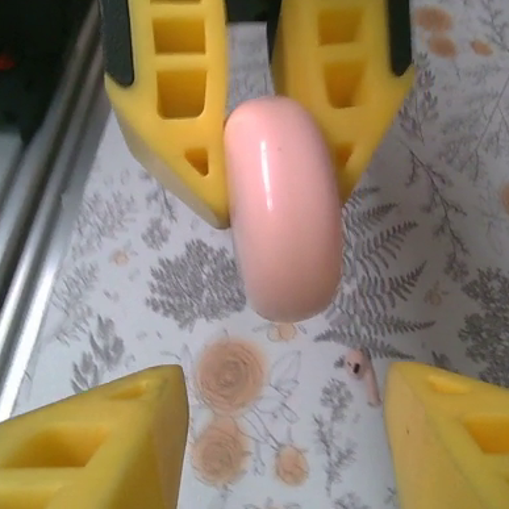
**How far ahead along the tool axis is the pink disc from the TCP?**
0.016 meters

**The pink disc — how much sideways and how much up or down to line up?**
0.001 meters left, 0.029 meters up

